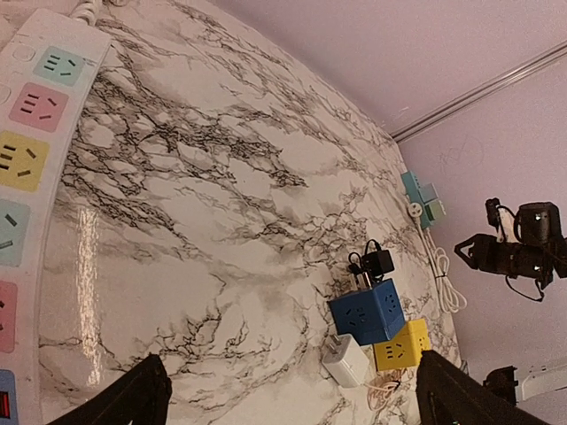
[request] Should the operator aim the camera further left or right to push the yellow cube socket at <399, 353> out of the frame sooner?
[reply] left
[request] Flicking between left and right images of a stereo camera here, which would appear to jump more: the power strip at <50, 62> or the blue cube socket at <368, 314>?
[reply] the power strip
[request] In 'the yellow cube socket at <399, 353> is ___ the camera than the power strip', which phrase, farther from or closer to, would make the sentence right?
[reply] farther from
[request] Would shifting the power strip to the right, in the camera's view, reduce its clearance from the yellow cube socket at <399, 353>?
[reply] yes
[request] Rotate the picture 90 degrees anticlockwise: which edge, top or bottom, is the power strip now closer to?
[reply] bottom
